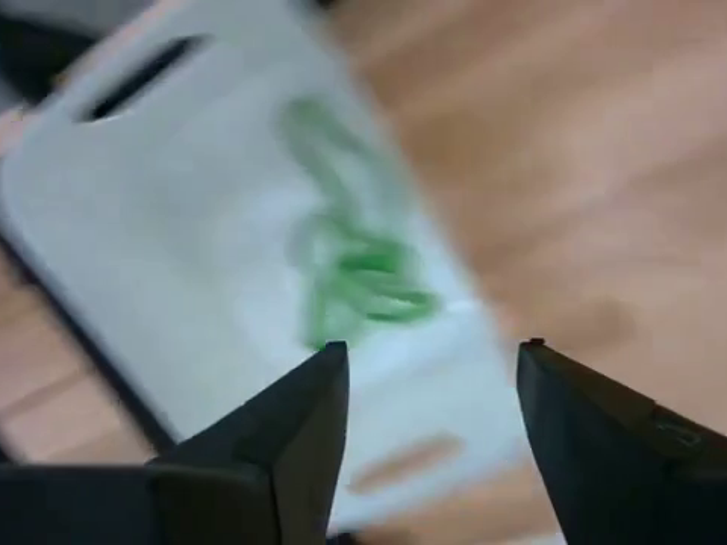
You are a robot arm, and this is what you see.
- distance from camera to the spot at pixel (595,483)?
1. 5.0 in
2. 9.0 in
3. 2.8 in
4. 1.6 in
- 3
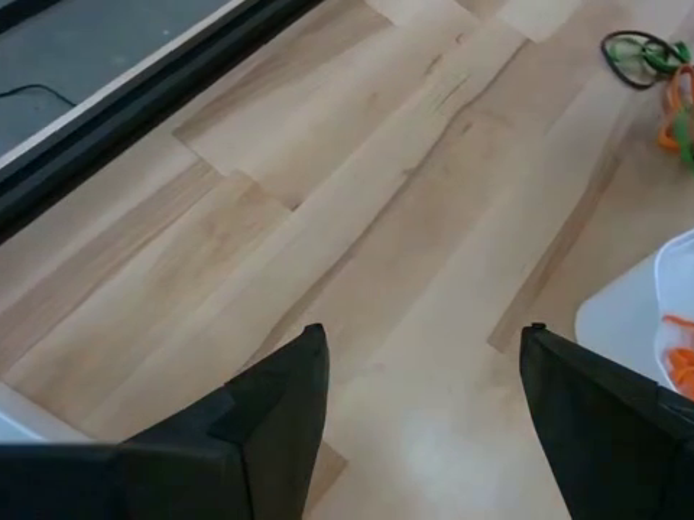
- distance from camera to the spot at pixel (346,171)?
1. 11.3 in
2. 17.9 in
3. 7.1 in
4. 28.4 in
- 1
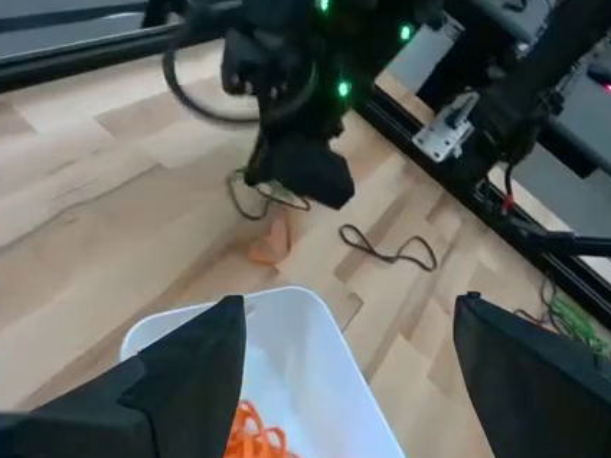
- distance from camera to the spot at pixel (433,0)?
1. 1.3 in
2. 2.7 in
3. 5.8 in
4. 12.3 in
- 4
